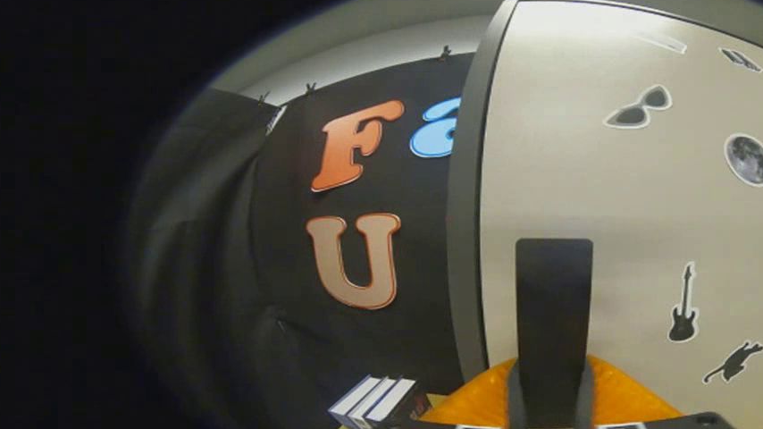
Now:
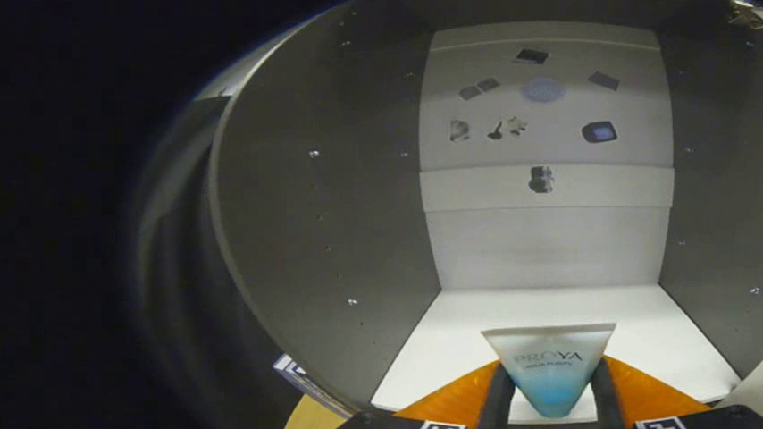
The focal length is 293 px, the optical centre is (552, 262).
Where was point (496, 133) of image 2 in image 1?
hidden
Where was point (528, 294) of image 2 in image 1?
hidden
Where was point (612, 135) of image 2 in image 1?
hidden
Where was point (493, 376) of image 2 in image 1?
on the gripper
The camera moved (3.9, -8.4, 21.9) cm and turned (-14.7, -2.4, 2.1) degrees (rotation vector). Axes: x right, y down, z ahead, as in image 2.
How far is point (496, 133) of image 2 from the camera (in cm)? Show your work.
In image 1: hidden, so can't triangulate
Estimated depth ~ 37.0 cm
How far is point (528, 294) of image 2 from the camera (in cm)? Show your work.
In image 1: hidden, so can't triangulate
Estimated depth ~ 45.7 cm
